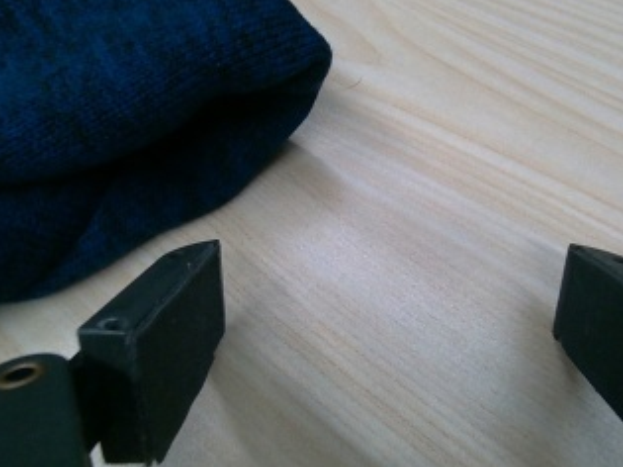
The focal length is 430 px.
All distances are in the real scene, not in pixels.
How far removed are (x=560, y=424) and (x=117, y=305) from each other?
92mm

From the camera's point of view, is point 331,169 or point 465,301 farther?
point 331,169

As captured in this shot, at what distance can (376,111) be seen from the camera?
0.136 metres

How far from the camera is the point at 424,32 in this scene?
0.153 m

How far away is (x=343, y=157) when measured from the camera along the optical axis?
129 mm

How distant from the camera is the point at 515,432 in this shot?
90 mm

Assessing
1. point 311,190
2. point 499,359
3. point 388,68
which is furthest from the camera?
point 388,68

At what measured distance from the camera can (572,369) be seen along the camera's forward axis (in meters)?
0.095

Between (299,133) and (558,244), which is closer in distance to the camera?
(558,244)

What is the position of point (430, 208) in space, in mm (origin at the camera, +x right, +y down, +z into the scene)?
(33, -7, 118)

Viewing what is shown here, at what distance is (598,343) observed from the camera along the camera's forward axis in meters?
0.073

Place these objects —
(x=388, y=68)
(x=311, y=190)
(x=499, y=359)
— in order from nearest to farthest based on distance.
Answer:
(x=499, y=359) < (x=311, y=190) < (x=388, y=68)

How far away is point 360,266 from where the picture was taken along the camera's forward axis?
0.366ft

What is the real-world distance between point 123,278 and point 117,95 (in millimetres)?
45

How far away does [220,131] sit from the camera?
0.414 feet

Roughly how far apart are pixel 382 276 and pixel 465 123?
5.9 cm

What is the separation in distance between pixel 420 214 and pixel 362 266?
0.074 ft

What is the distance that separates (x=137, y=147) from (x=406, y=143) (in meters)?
0.075

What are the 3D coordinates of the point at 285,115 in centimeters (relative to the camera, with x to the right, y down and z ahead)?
(-0.7, -3.4, 12.6)

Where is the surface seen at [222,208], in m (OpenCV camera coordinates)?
(-0.025, -0.007, 0.123)

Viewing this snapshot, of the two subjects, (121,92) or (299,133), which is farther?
(299,133)

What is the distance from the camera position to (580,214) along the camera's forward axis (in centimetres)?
11.3

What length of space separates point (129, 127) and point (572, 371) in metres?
0.119
